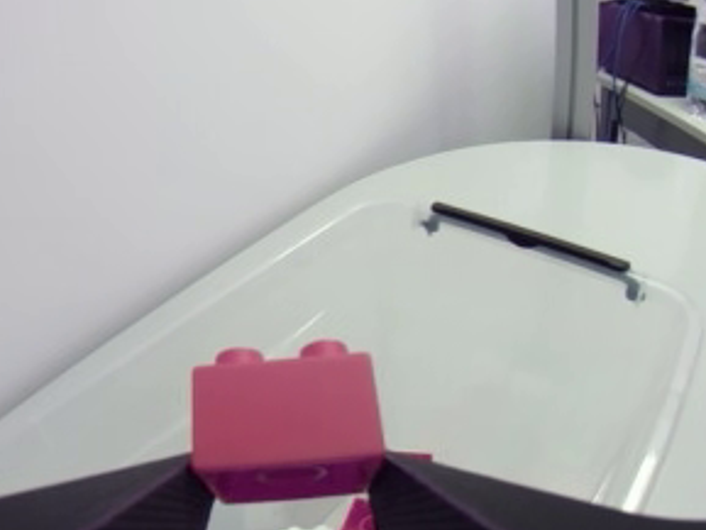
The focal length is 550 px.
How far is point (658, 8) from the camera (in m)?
0.935
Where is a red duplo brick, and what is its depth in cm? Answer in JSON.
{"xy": [287, 416], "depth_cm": 9.7}
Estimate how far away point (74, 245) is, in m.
0.481
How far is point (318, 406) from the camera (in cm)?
9.8
